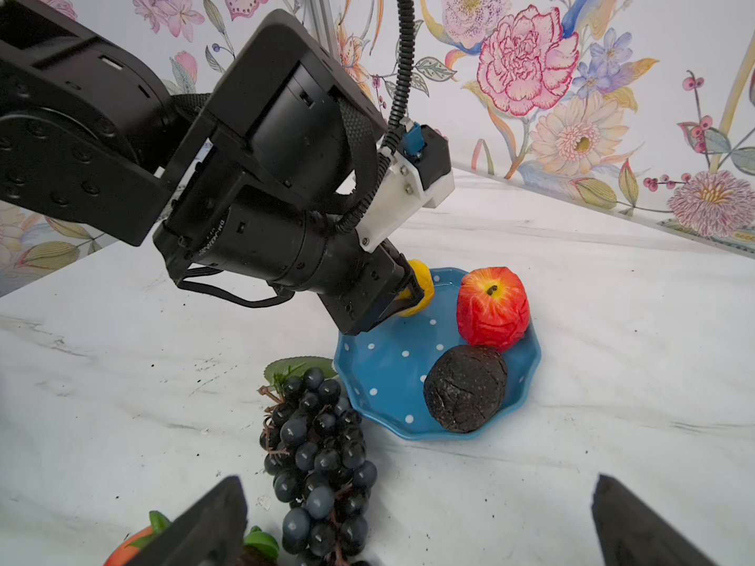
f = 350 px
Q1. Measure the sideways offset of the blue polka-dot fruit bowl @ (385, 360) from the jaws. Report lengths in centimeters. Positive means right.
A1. -3.5

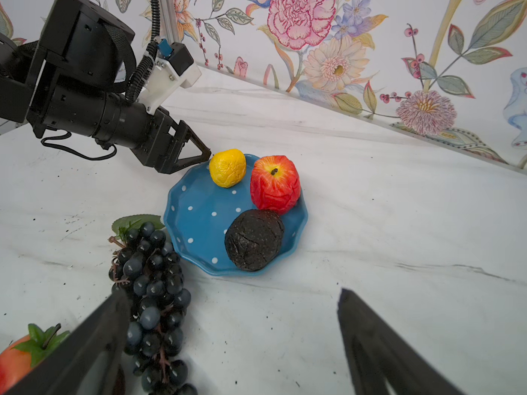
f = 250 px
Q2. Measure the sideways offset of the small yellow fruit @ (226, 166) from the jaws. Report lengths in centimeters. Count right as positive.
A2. -1.1

